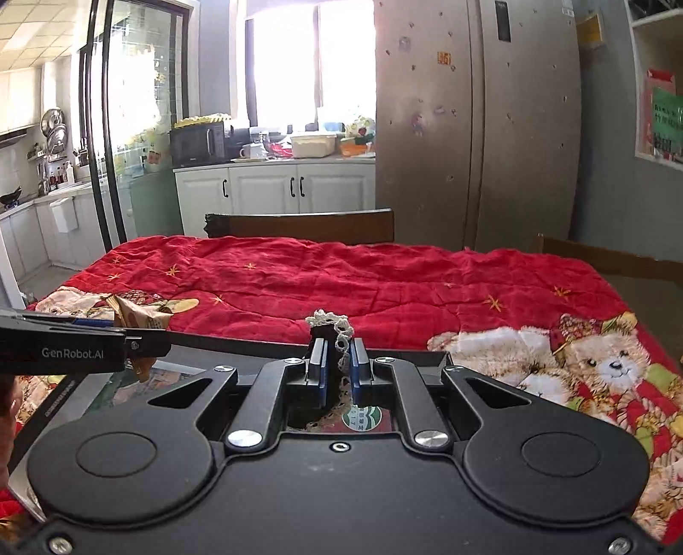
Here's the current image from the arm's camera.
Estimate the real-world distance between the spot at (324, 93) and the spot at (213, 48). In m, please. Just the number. 0.952
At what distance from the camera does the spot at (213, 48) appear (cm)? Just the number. 180.5
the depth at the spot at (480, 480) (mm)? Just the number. 41
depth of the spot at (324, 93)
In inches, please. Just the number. 75.3
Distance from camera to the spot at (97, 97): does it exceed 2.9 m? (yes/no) no
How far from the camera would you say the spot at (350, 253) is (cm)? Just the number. 49.0
